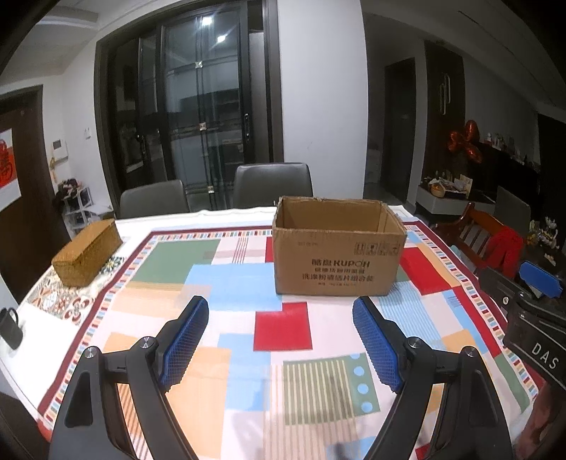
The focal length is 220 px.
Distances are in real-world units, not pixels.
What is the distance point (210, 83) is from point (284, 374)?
167.5cm

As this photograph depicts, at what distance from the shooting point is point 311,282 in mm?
392

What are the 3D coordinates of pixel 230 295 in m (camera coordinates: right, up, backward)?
(-0.102, -0.111, -0.425)

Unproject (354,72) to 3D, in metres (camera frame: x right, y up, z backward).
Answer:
(0.490, 1.114, -1.065)

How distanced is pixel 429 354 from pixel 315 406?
24.8cm

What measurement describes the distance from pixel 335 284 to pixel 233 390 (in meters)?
0.255

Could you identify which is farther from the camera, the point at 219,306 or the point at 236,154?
the point at 236,154

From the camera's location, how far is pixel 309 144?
4.425 ft

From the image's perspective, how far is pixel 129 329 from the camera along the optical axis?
0.332 metres

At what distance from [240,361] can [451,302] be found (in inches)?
17.39

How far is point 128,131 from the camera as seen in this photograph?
152.3 cm

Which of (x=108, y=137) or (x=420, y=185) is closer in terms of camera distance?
(x=108, y=137)

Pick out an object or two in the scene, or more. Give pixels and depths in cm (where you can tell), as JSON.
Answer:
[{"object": "open KUPOH cardboard box", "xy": [338, 260], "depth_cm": 35.9}, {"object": "woven box", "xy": [88, 253]}]

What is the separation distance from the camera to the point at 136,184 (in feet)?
5.774

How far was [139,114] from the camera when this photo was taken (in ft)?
4.162

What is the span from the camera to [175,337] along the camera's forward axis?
0.250 ft

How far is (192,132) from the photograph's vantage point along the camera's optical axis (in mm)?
1377

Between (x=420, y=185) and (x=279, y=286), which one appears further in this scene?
(x=420, y=185)
